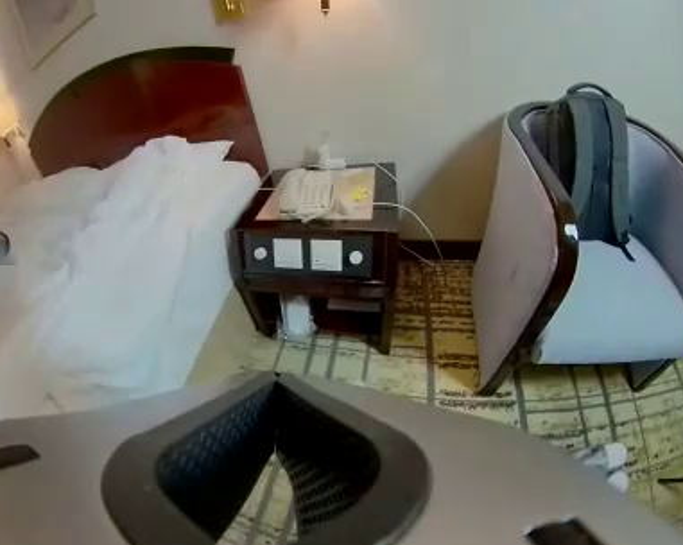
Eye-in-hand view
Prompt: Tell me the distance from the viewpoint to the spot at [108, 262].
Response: roughly 48.8 centimetres

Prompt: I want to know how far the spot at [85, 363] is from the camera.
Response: roughly 36.2 centimetres

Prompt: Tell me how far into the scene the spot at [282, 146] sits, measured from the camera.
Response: roughly 102.1 centimetres

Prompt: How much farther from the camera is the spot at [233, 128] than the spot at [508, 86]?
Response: roughly 18.5 centimetres

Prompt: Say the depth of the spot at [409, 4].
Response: roughly 62.6 centimetres

